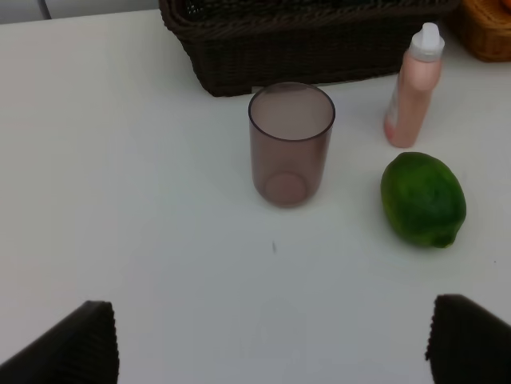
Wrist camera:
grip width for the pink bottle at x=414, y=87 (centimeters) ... 4
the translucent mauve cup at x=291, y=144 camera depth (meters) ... 0.39
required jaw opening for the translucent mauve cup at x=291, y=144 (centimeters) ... 7
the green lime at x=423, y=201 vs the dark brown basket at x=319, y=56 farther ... dark brown basket
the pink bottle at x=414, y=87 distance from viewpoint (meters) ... 0.45
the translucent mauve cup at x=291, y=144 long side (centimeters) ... 12
